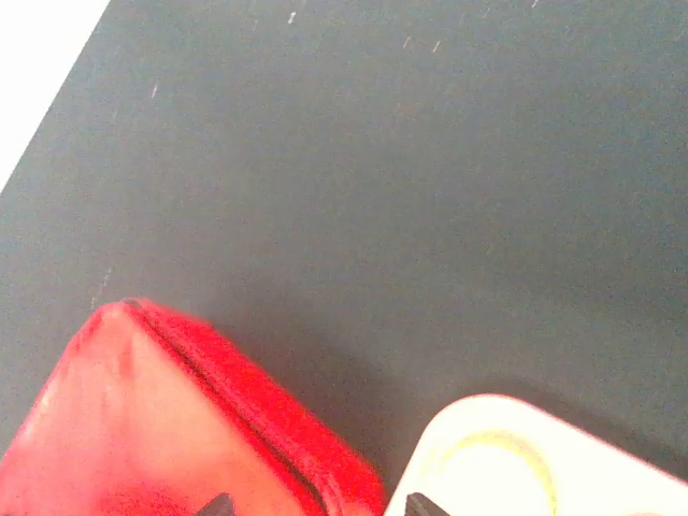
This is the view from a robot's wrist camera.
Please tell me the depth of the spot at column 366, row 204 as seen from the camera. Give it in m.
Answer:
Depth: 0.285 m.
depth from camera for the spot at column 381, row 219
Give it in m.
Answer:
I'd say 0.277 m.
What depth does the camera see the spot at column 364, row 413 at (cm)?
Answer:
I'd estimate 24.1 cm.
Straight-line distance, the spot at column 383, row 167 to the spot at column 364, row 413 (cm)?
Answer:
14.5 cm or so.
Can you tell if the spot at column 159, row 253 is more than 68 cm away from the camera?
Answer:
no
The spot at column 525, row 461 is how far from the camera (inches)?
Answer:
Around 7.8 in.
